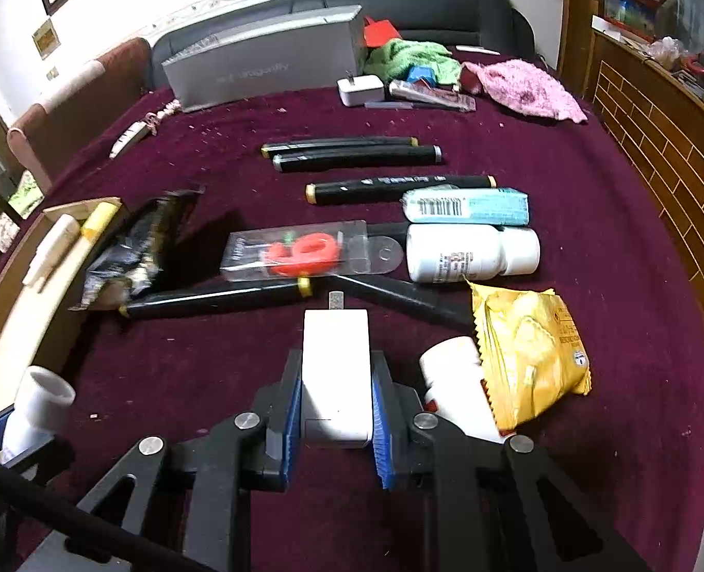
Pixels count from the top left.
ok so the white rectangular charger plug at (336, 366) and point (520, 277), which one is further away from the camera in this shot point (520, 277)
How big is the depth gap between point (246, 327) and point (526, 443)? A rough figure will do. 120 mm
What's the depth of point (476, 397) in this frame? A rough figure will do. 116 mm
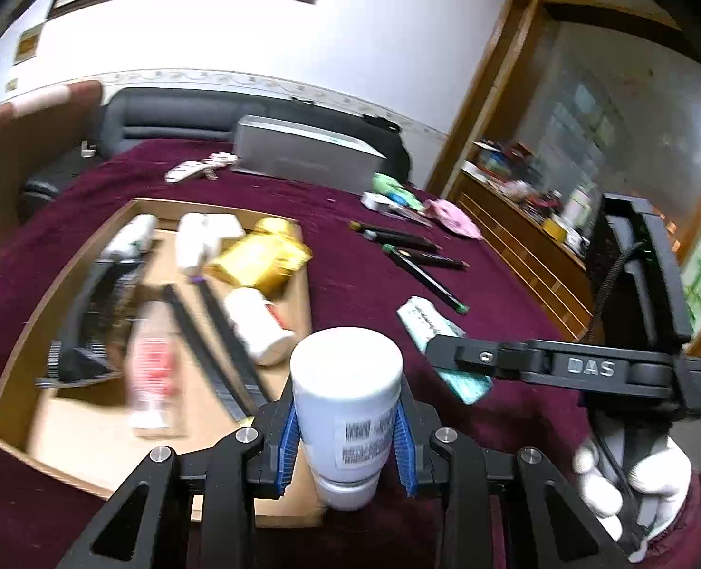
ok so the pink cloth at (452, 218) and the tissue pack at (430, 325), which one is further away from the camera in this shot the pink cloth
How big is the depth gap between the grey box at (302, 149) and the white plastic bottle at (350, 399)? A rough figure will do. 422 mm
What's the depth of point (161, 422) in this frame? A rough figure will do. 135 mm
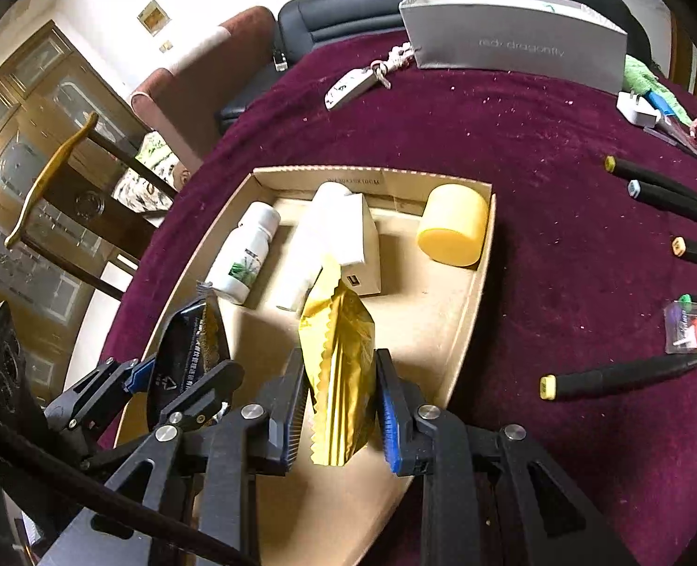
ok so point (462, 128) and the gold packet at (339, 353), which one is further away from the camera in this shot point (462, 128)
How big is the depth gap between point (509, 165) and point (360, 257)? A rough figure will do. 47 mm
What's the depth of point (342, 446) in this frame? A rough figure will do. 79 mm
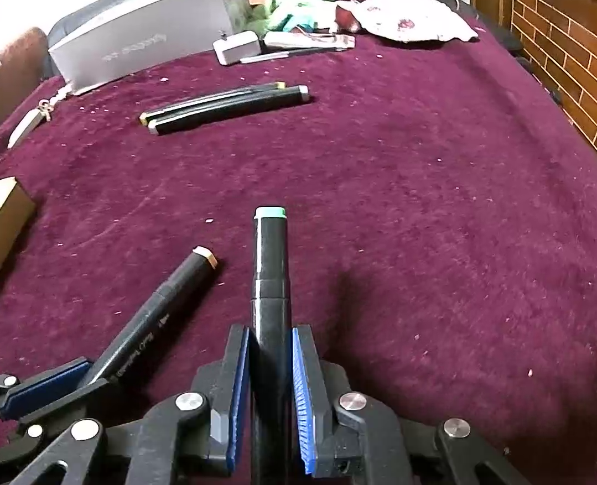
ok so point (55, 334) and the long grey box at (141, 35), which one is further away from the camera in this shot the long grey box at (141, 35)
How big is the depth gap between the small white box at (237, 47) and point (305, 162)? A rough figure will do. 112 mm
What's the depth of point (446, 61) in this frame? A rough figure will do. 295 mm
